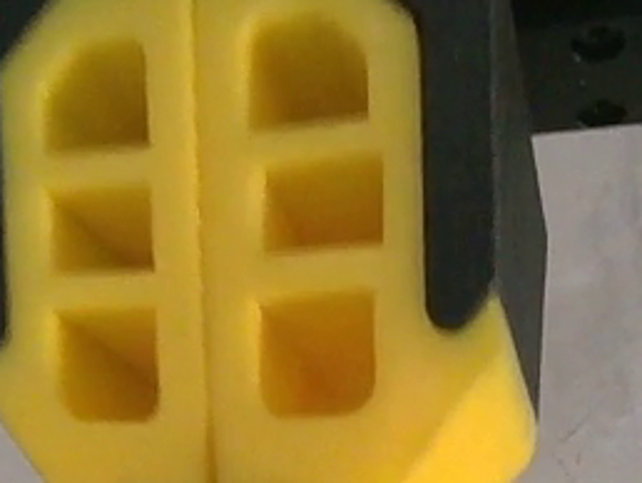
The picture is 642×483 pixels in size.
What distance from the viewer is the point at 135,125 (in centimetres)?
9.4

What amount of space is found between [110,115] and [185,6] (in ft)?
0.044

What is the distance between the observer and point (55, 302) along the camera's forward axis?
3.39 inches

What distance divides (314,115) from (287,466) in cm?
3.2

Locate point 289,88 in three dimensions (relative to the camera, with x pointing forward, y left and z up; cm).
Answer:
(8.8, 0.3, 1.3)

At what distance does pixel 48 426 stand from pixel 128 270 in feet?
0.055

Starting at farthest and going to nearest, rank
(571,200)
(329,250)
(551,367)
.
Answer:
(571,200) > (551,367) > (329,250)

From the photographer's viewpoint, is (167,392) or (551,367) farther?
(551,367)

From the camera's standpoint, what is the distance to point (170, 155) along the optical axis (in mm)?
85

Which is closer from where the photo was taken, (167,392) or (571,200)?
(167,392)

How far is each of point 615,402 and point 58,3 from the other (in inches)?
11.09

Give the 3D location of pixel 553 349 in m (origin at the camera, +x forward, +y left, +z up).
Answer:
(0.345, -0.082, -0.039)

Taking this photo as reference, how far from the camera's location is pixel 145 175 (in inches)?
3.35

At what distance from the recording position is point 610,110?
13.6 cm

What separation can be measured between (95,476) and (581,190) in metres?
0.317

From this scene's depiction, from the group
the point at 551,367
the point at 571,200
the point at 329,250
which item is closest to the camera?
the point at 329,250

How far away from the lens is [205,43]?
0.086m

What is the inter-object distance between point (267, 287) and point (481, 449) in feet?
0.075

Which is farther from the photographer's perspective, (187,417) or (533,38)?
(533,38)

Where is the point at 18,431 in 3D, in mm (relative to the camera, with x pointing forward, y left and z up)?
(87, 27, -17)

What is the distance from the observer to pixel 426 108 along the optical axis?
0.079 meters

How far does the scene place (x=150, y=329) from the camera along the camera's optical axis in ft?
0.282

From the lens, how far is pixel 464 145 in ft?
0.257
